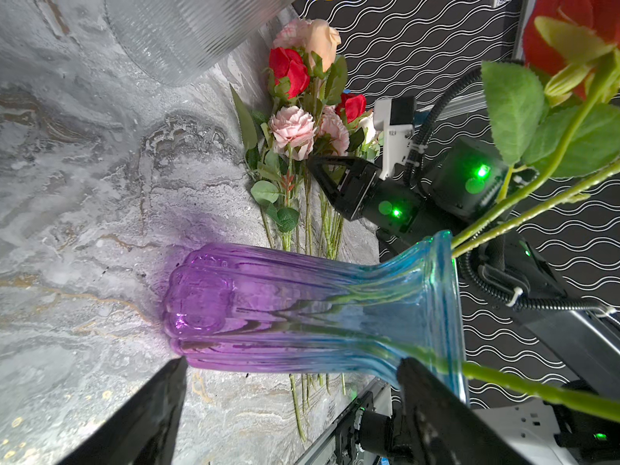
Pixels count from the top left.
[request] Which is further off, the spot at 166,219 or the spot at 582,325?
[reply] The spot at 582,325.
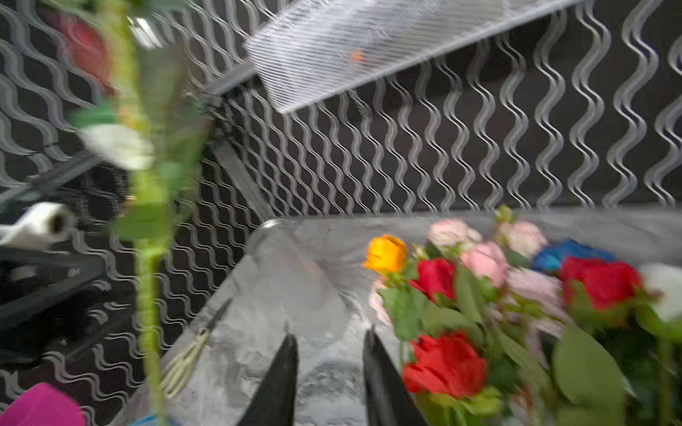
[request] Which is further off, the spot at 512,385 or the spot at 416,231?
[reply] The spot at 416,231.
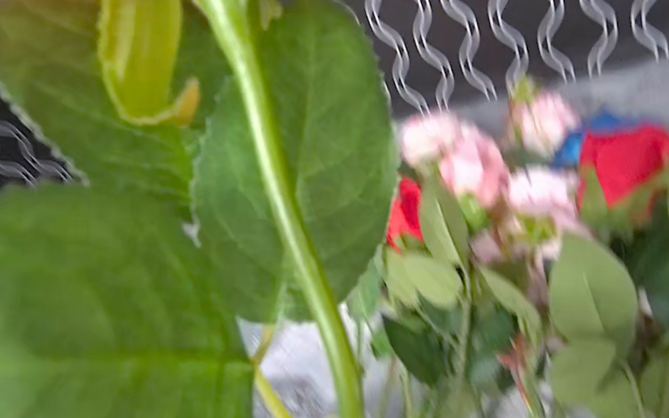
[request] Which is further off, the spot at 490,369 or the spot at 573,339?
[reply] The spot at 490,369.
